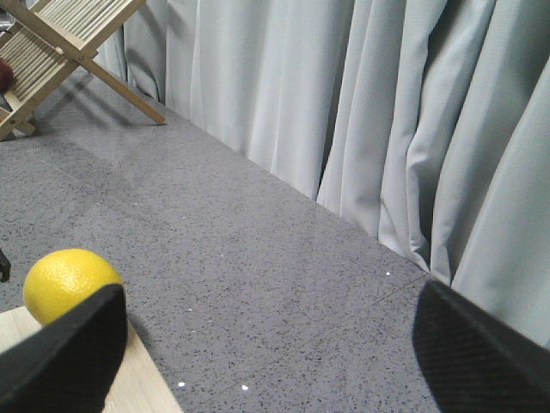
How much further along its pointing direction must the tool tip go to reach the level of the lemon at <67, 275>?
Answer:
0.180 m
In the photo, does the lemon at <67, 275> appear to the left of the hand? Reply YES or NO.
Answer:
YES
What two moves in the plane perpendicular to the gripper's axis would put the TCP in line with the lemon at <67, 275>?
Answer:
0.155 m left / 0.095 m down
